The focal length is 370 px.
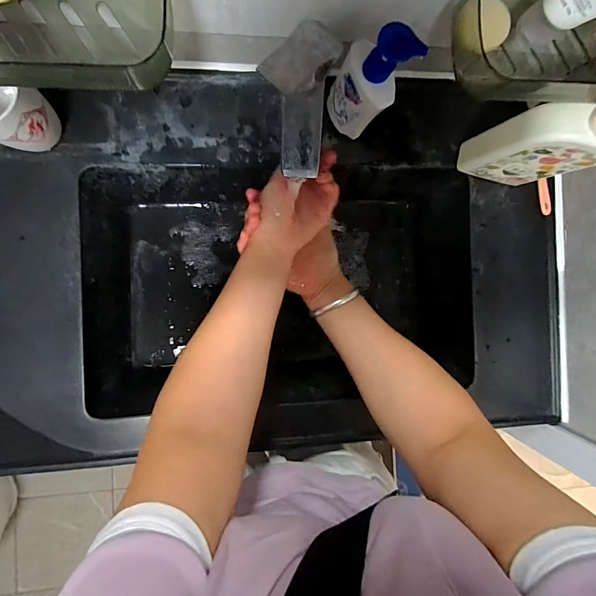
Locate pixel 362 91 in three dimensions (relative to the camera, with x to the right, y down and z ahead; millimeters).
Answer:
(68, -227, 383)

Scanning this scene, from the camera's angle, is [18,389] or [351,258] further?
[351,258]

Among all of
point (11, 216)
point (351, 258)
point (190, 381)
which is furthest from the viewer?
point (351, 258)

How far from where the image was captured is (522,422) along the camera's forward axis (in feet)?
1.938

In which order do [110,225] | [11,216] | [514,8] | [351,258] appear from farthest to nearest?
[351,258] → [110,225] → [11,216] → [514,8]

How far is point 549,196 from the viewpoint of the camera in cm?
54.9

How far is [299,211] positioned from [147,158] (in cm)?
21.9

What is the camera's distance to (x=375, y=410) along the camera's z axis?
0.382m

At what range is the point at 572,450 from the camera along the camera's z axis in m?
0.578

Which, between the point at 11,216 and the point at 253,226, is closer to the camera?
the point at 253,226

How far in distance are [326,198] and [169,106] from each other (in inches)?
9.52

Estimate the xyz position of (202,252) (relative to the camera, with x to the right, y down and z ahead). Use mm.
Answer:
(-157, -76, 584)

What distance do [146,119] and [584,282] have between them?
2.072ft

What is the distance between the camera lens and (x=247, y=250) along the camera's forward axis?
38.8 cm

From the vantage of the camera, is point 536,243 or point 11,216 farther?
point 536,243

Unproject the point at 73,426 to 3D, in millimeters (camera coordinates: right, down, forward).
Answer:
(-282, 157, 466)

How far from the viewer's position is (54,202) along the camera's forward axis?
17.17 inches

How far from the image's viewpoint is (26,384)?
1.486 ft

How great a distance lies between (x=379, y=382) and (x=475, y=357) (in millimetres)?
251

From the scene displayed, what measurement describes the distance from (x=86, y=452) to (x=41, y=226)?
0.288m

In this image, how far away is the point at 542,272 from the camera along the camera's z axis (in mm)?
563

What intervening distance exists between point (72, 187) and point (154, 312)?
0.739 ft

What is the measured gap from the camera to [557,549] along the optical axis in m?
0.225
